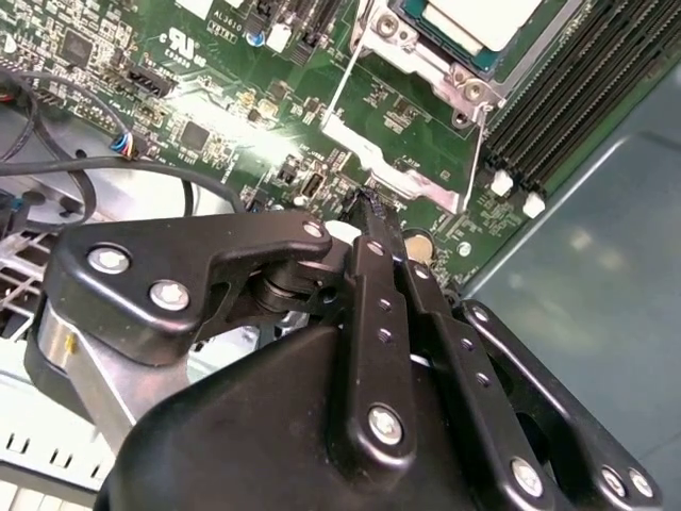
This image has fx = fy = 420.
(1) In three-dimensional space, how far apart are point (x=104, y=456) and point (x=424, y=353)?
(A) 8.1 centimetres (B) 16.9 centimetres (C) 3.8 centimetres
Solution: B
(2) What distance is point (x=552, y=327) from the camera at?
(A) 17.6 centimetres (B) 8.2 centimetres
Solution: A
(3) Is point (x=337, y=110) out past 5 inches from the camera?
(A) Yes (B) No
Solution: A
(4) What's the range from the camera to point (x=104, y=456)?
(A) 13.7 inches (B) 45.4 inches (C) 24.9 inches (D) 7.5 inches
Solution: D
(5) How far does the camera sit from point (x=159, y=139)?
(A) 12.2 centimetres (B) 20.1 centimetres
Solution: B
